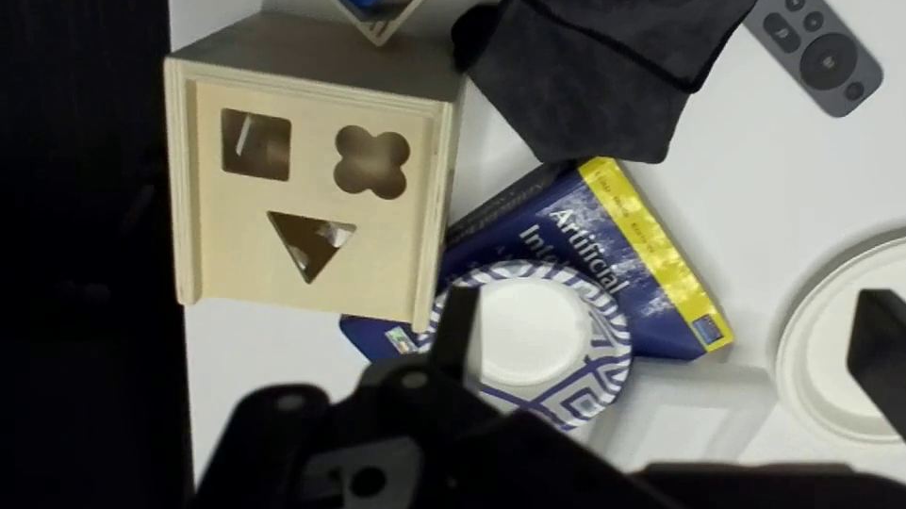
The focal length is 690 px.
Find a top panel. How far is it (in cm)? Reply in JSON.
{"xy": [312, 195], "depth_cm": 37.4}
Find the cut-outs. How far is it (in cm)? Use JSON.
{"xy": [256, 146], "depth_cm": 39.9}
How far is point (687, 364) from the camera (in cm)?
53.9
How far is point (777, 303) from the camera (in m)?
0.556
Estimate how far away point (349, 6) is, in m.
0.408
